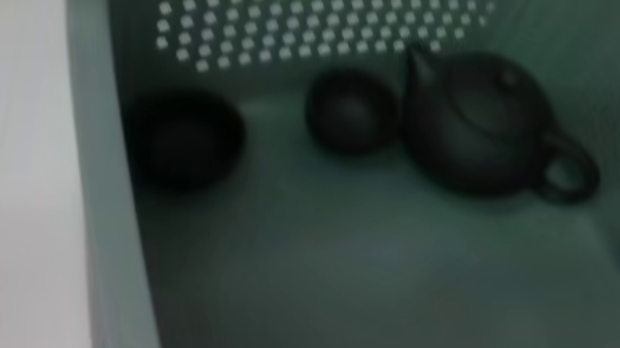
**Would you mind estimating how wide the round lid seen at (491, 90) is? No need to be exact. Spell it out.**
five centimetres

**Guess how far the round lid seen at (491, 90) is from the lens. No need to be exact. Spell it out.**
forty-one centimetres

